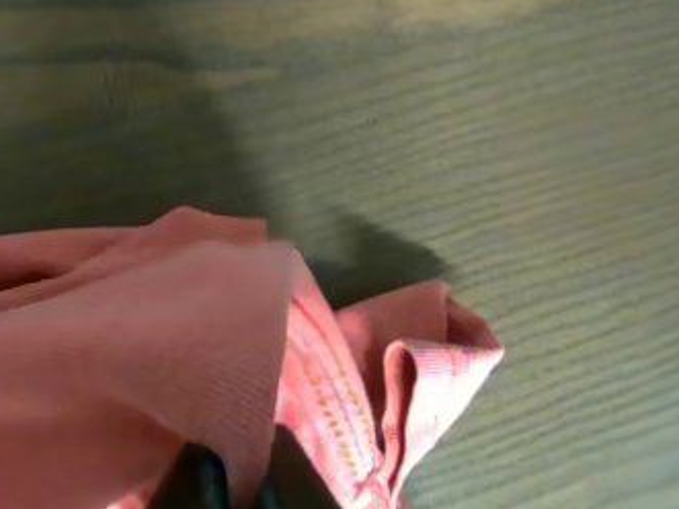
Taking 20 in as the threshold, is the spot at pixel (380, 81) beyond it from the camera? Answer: No.
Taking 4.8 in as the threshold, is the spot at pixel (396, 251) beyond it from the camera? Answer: Yes.
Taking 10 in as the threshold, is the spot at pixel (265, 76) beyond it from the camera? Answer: No.
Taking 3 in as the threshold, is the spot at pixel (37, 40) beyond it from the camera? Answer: Yes.
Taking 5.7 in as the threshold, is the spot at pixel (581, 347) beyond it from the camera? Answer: Yes.
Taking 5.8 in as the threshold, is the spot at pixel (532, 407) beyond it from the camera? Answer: Yes.
